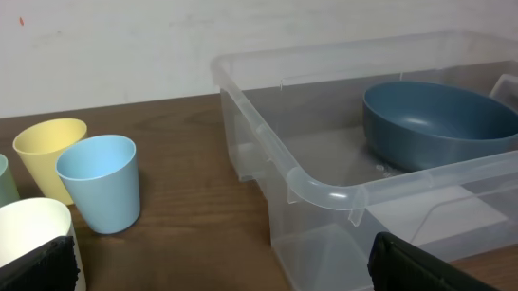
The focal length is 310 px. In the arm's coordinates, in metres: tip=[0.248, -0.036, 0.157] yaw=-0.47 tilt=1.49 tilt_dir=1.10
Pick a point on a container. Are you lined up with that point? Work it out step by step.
Container: pixel (340, 196)
Spot straight below the gripper: below the image
Offset right in the image ≈ 0.067 m
Offset up in the image ≈ 0.062 m
Image right, in the arm's axes = (cos(yaw), sin(yaw)) = (cos(-0.47), sin(-0.47)) = (0.892, -0.453)
Image up, in the arm's axes = (-sin(yaw), cos(yaw)) = (0.453, 0.892)
Move = offset right × image right + offset up × image up = 0.067 × (0.892, -0.453) + 0.062 × (0.453, 0.892) = (0.088, 0.025) m
Goal = tip + move = (0.248, -0.036) + (0.088, 0.025) = (0.336, -0.011) m
Length of the move = √(0.088² + 0.025²) = 0.091 m
Lined up (within 0.02 m)? 0.091 ≥ 0.02, so no
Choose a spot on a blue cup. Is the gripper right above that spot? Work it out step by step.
Blue cup: pixel (112, 158)
Spot straight below the gripper: below the image
Offset right in the image ≈ -0.114 m
Offset up in the image ≈ 0.213 m
Image right, in the arm's axes = (cos(yaw), sin(yaw)) = (cos(-0.47), sin(-0.47)) = (0.892, -0.453)
Image up, in the arm's axes = (-sin(yaw), cos(yaw)) = (0.453, 0.892)
Move = offset right × image right + offset up × image up = -0.114 × (0.892, -0.453) + 0.213 × (0.453, 0.892) = (-0.005, 0.242) m
Goal = tip + move = (0.248, -0.036) + (-0.005, 0.242) = (0.243, 0.206) m
Length of the move = √((-0.005)² + 0.242²) = 0.242 m
Lined up (within 0.02 m)? 0.242 ≥ 0.02, so no
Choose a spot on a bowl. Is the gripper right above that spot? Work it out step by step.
Bowl: pixel (434, 125)
Spot straight below the gripper: below the image
Offset right in the image ≈ 0.297 m
Offset up in the image ≈ 0.306 m
Image right, in the arm's axes = (cos(yaw), sin(yaw)) = (cos(-0.47), sin(-0.47)) = (0.892, -0.453)
Image up, in the arm's axes = (-sin(yaw), cos(yaw)) = (0.453, 0.892)
Move = offset right × image right + offset up × image up = 0.297 × (0.892, -0.453) + 0.306 × (0.453, 0.892) = (0.404, 0.138) m
Goal = tip + move = (0.248, -0.036) + (0.404, 0.138) = (0.652, 0.102) m
Length of the move = √(0.404² + 0.138²) = 0.427 m
Lined up (within 0.02 m)? 0.427 ≥ 0.02, so no
